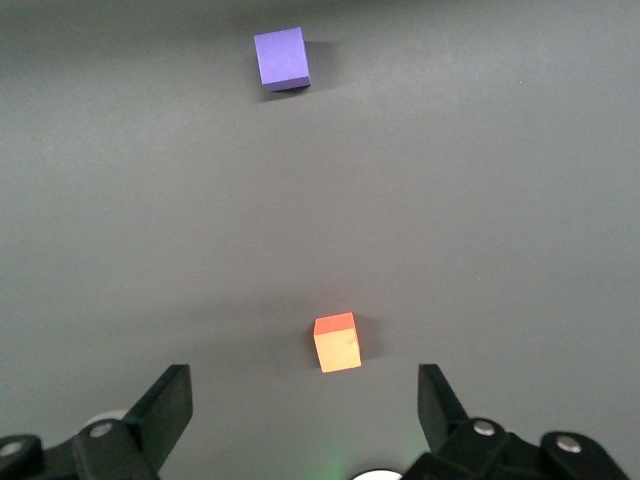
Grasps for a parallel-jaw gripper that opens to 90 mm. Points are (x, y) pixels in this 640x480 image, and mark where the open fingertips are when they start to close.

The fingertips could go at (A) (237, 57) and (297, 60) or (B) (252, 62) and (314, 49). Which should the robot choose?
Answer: B

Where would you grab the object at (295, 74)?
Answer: [[254, 68], [314, 57]]

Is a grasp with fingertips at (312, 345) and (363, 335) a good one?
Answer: Yes

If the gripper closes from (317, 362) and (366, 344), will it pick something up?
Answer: Yes

